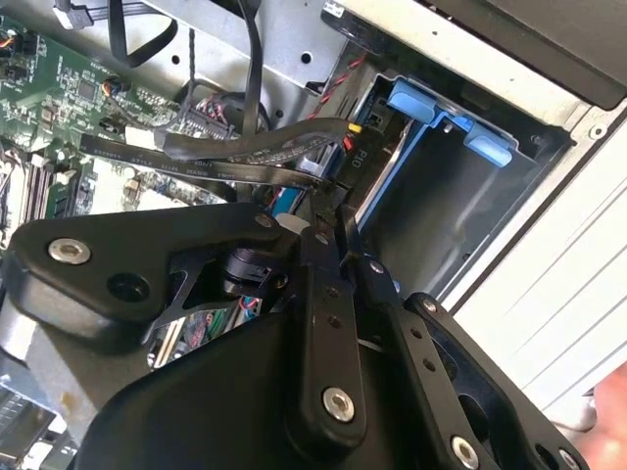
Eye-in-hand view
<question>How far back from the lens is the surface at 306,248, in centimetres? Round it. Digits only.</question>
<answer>11</answer>
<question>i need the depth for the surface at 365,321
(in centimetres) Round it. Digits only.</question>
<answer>10</answer>
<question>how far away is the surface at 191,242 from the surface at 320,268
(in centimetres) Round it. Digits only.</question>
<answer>3</answer>
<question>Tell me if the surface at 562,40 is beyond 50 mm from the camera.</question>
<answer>yes</answer>
